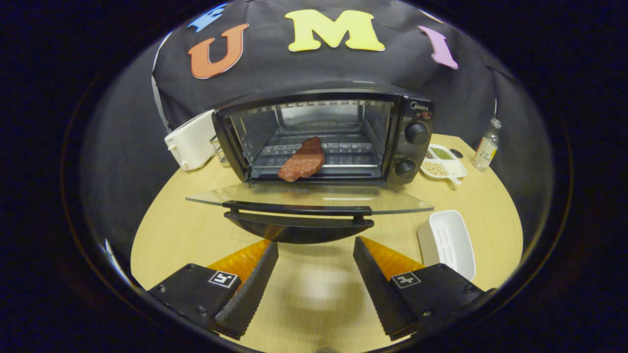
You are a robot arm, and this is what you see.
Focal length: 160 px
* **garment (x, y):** No garment in view.
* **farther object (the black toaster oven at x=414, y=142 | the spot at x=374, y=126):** The spot at x=374, y=126.
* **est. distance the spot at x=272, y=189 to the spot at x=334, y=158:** 14.7 centimeters.
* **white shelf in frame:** No.
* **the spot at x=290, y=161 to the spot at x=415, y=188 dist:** 26.1 centimeters.
